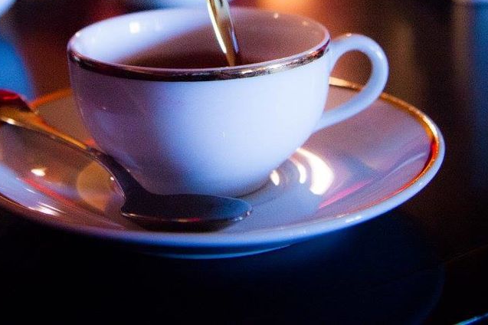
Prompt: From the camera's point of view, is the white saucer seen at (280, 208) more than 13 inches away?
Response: Yes.

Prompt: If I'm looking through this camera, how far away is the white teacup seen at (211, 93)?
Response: 42.3 centimetres.

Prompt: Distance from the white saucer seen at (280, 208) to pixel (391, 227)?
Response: 3.6 centimetres.

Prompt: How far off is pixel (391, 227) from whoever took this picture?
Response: 43.6 centimetres.

